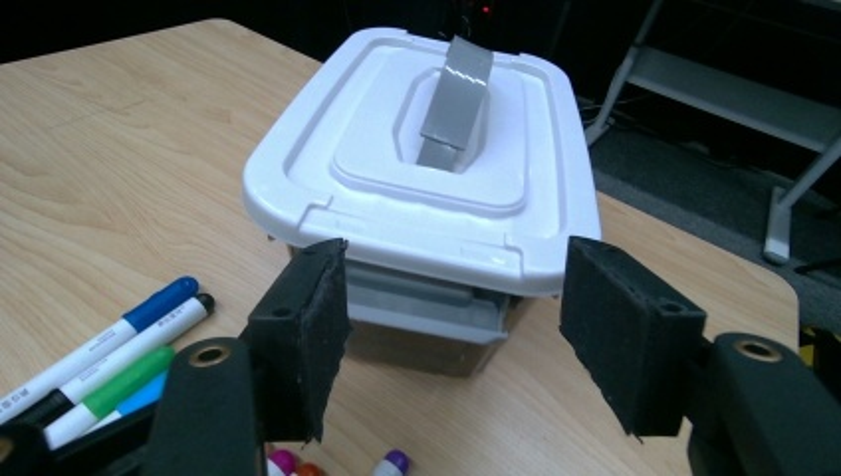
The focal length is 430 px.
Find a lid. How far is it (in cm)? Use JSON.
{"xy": [469, 223], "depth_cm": 20.6}
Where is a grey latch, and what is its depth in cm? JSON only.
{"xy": [459, 94], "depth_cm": 22.6}
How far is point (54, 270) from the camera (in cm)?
29.7
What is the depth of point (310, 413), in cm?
7.2
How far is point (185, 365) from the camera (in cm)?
6.3
